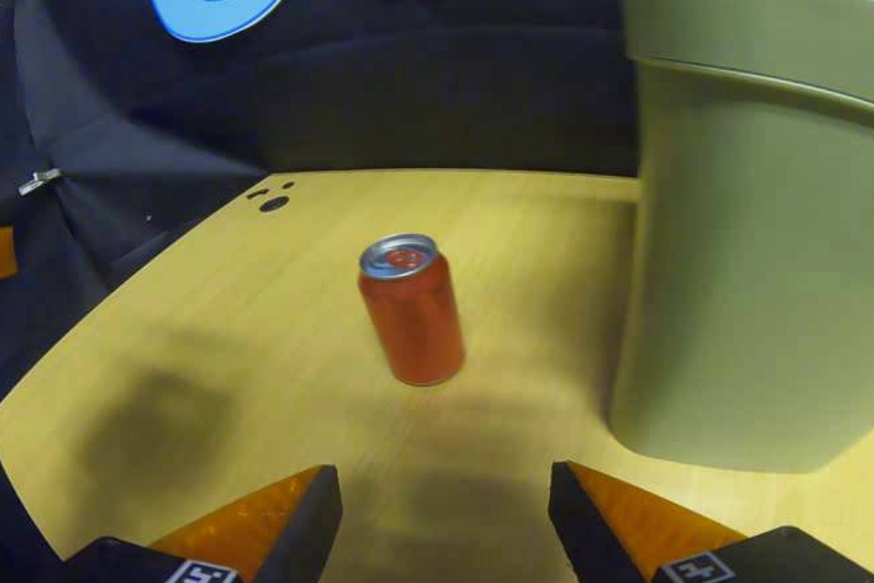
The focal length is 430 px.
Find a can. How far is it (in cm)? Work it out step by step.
Pixel: (405, 267)
Edges: (370, 318), (454, 301)
Size in the image = √((454 − 370)² + (318 − 301)²) = 86 px
Actual size ≈ 5.7 cm
Distance = focal length × actual size ÷ size in the image = 430 × 5.7 ÷ 86 = 28.5 cm
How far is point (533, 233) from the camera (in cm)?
45.4
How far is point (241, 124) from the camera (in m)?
0.636
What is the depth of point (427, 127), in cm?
55.0
